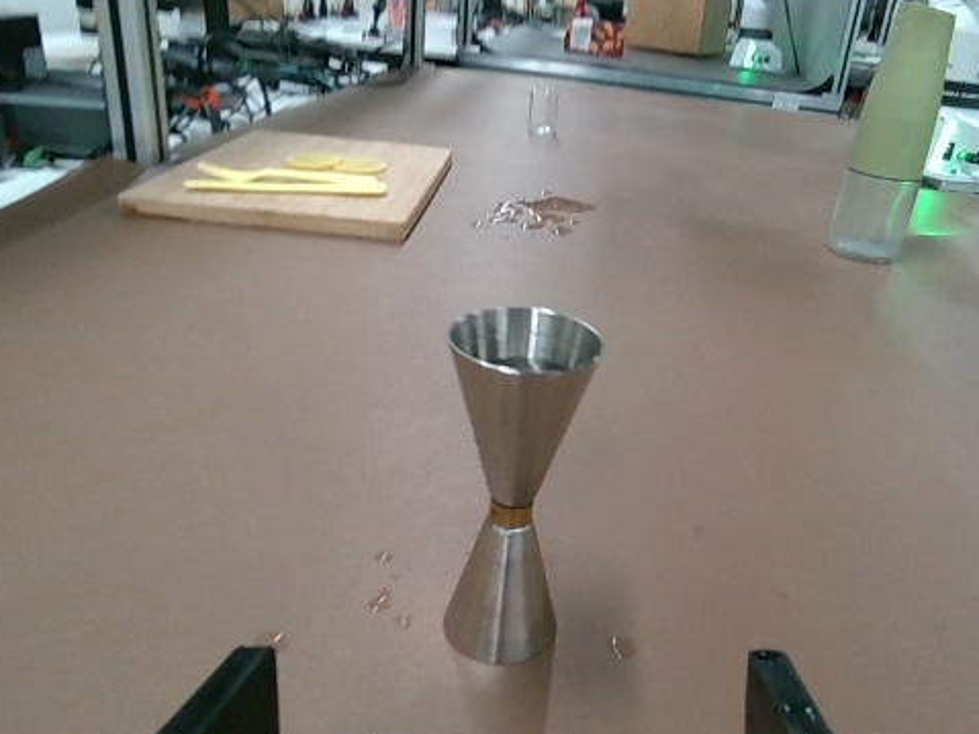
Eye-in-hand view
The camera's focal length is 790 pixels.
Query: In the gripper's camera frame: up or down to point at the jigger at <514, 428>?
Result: Go up to aim at the jigger at <514, 428>.
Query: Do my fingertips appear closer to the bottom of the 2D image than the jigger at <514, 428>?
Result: Yes.
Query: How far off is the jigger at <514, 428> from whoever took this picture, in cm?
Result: Looks like 24.0 centimeters.
